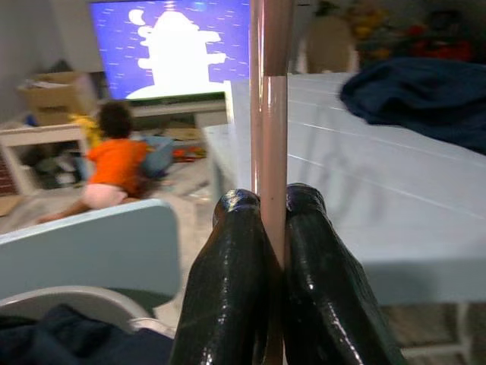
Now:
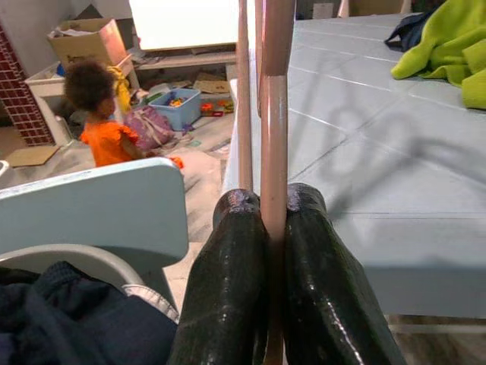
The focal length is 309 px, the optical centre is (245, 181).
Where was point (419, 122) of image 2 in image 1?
[383, 159]
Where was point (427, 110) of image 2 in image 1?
[387, 150]
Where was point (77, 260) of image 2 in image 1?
[77, 301]
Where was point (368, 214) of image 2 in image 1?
[356, 228]
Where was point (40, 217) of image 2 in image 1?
[36, 262]
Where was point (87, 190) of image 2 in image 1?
[84, 233]
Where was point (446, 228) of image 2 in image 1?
[414, 235]
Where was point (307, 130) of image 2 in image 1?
[296, 168]
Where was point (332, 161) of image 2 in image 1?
hidden
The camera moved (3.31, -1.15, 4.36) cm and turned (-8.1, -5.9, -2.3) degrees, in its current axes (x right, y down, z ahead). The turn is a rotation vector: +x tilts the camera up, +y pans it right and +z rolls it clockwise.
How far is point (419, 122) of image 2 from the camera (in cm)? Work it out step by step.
Match in image 1: (383, 159)
Lens distortion: small
With the camera's turn undone = (383, 159) rotated by (8.1, 5.9, 2.3) degrees = (428, 119)
Disparity in x = 428 - 419 = 9 px, too small to triangulate
Depth ~ 25.5 cm
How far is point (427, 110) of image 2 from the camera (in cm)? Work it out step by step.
Match in image 1: (387, 150)
Lens distortion: small
With the camera's turn undone = (387, 150) rotated by (8.1, 5.9, 2.3) degrees = (434, 109)
Disparity in x = 434 - 427 = 7 px, too small to triangulate
Depth ~ 27.3 cm
